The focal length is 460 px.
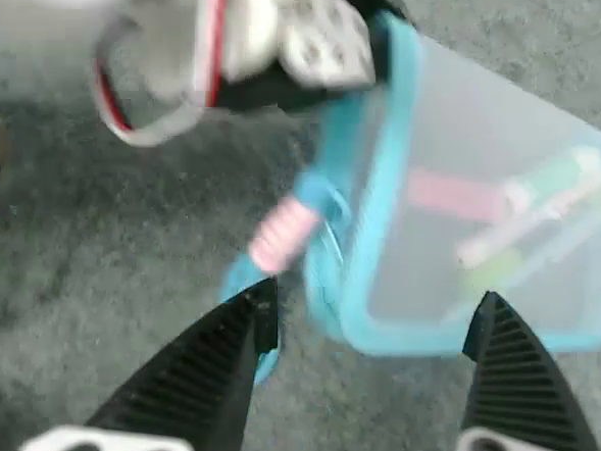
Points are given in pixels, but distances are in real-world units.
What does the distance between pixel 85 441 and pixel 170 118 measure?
0.597 feet

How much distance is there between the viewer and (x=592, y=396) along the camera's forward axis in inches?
10.29

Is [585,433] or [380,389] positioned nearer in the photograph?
[585,433]

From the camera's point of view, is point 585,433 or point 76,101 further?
point 76,101

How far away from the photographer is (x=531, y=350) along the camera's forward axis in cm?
9.7

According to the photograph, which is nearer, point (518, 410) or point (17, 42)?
point (518, 410)

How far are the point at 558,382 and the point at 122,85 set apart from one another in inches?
8.65

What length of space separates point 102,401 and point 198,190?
10.6 cm

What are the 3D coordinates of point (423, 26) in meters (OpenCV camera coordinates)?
(0.072, -0.116, 0.265)

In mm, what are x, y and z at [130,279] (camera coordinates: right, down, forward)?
(-80, 25, 221)

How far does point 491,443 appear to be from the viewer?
0.236 ft

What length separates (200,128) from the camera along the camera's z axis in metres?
0.23

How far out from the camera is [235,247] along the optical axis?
0.23 m

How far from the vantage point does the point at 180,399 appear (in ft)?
0.30

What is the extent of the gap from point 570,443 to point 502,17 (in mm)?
274

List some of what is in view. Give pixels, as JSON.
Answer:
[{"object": "pouch", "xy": [494, 181]}]

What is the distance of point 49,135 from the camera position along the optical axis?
8.70 inches

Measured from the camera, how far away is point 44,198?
0.22 m
